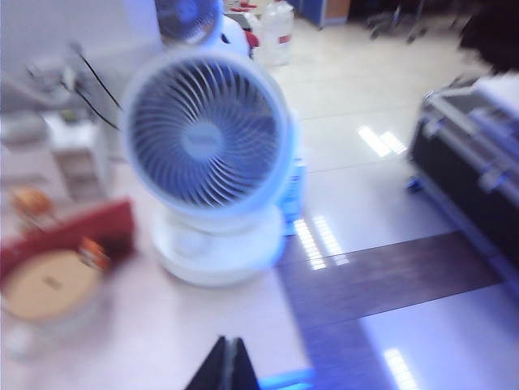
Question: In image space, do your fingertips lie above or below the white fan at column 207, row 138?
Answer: Below

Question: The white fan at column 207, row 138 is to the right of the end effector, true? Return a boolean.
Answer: False

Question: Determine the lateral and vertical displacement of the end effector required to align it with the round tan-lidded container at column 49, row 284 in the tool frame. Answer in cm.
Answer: 25.6 centimeters to the left / 23.1 centimeters down

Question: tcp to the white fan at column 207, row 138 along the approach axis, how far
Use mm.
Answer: 329 millimeters

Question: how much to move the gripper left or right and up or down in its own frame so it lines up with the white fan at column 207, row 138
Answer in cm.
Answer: 6.1 centimeters to the left / 6.5 centimeters down

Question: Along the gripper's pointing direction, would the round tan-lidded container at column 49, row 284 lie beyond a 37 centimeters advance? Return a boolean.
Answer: False

